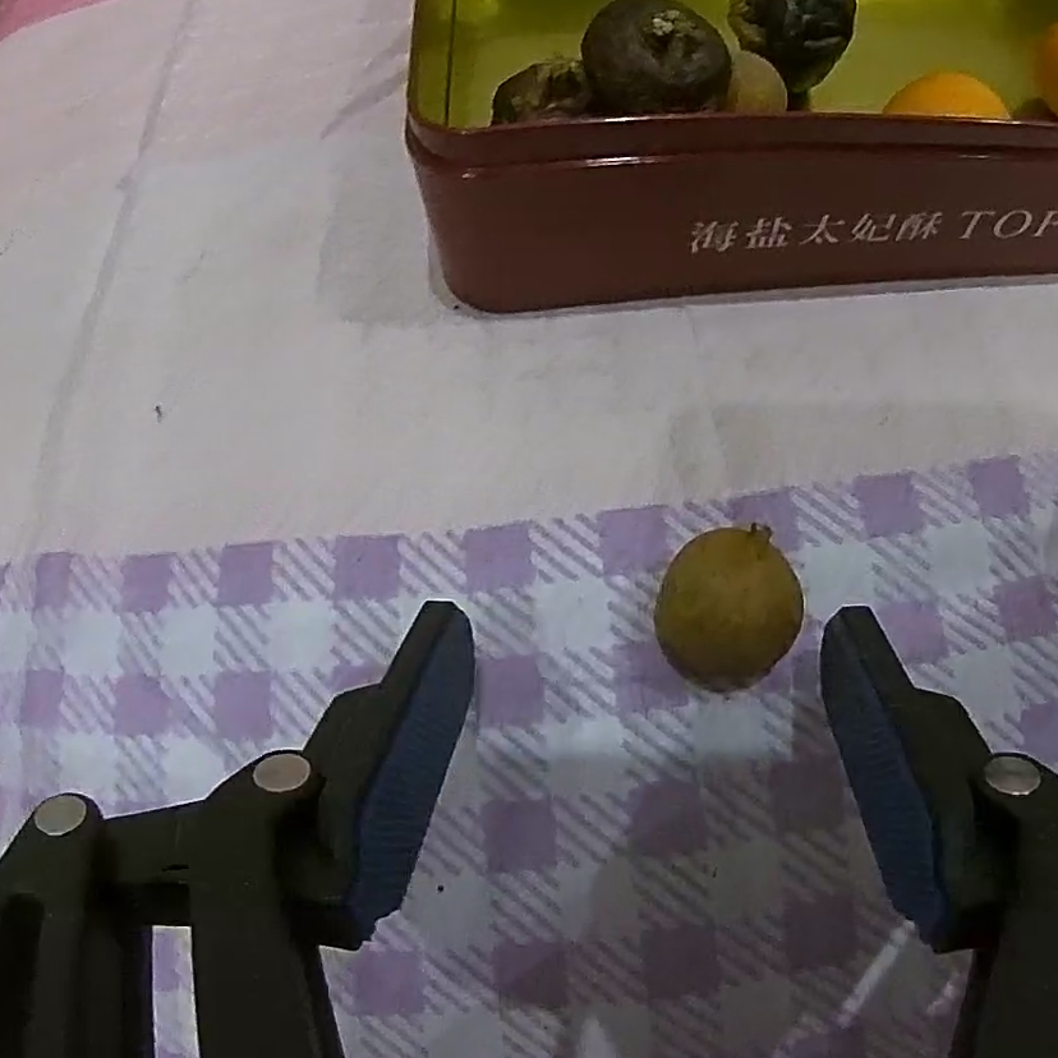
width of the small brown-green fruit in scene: 2.6 centimetres
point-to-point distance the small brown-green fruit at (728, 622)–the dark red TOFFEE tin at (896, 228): 9.2 centimetres
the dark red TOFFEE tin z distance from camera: 16.0 centimetres
